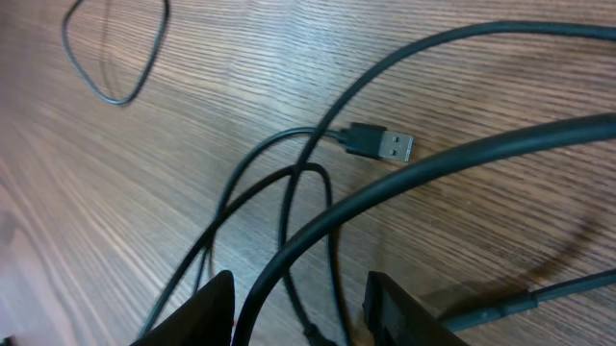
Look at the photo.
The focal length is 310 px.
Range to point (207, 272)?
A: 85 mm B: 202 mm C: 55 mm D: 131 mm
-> B: 202 mm
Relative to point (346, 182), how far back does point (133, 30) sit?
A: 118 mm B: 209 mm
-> A: 118 mm
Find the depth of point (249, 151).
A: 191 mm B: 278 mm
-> A: 191 mm
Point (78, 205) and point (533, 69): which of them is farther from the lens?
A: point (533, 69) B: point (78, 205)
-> B: point (78, 205)
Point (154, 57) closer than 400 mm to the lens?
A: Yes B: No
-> A: Yes
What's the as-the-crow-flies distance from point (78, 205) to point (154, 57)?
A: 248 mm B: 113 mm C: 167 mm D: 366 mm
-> C: 167 mm
